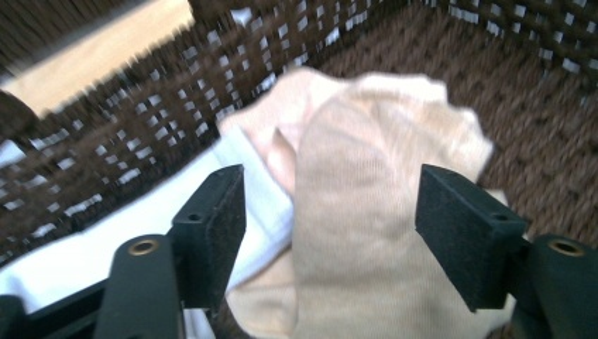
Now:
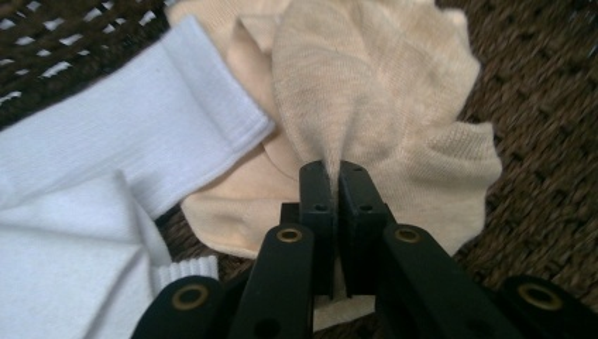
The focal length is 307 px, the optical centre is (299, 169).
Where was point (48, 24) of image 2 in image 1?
[129, 144]
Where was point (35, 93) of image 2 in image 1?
[112, 196]
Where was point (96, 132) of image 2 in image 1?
[158, 228]
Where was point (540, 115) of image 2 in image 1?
[570, 194]
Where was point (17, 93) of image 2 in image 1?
[99, 197]
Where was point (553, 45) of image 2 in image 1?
[570, 127]
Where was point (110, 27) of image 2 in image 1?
[173, 140]
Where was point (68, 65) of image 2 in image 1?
[139, 173]
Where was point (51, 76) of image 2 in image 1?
[125, 183]
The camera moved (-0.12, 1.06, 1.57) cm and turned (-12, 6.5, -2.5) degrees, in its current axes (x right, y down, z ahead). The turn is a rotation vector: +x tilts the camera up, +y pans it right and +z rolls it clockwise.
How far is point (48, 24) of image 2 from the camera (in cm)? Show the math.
Match in image 1: (129, 144)
Lens distortion: small
Corrected for the turn = (129, 144) rotated by (12, -6.5, 2.5) degrees = (74, 63)
Disparity in y = 63 - 24 = 39 px
Pixels from centre = 63 - 169 = -106 px
Depth = (focal length * move down - pixels from centre * move ahead) / disparity = (307 * 1.06 - (-106) * 1.57) / 39 = (325.42 - (-166.42)) / 39 = 491.84 / 39 = 12.6 cm
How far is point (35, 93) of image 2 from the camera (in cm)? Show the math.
Match in image 1: (112, 196)
Lens distortion: small
Corrected for the turn = (112, 196) rotated by (12, -6.5, 2.5) degrees = (59, 121)
Disparity in y = 121 - 93 = 28 px
Pixels from centre = 121 - 169 = -48 px
Depth = (focal length * move down - pixels from centre * move ahead) / disparity = (307 * 1.06 - (-48) * 1.57) / 28 = (325.42 - (-75.36)) / 28 = 400.78 / 28 = 14.3 cm
